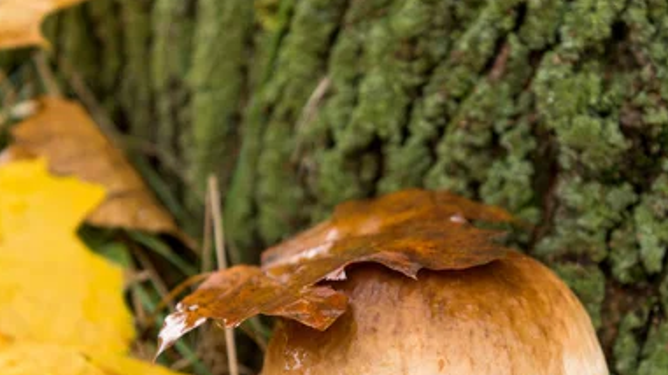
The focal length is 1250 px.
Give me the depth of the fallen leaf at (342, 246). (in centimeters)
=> 29.9 cm
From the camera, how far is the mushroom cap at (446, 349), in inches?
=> 10.7 in
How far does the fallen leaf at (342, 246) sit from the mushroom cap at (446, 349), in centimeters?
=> 4.4 cm
